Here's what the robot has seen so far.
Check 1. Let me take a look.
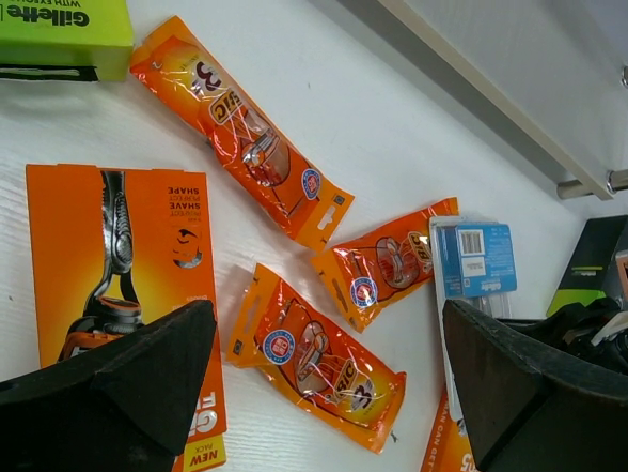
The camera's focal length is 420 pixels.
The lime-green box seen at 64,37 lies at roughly 214 millimeters from the camera.
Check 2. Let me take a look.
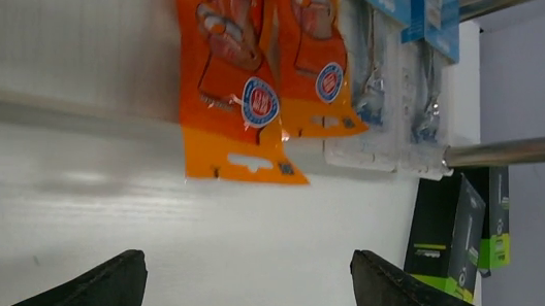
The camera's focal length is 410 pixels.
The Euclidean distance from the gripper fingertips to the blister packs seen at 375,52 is 227 millimeters.
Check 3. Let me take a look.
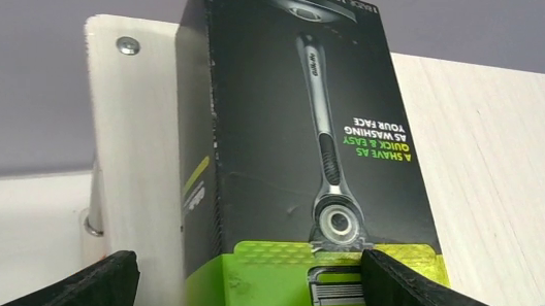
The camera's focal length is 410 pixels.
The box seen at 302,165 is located 40 millimeters from the end effector's fingertips.
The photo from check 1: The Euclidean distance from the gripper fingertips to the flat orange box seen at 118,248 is 164 millimeters.
